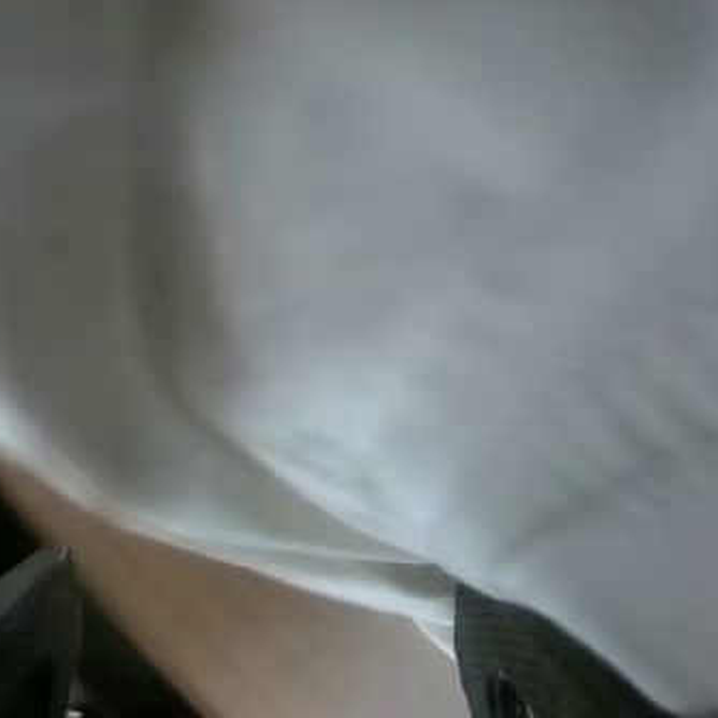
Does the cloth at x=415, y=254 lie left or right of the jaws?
right
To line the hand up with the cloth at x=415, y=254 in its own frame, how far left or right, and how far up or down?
right: 0.017 m / up: 0.045 m
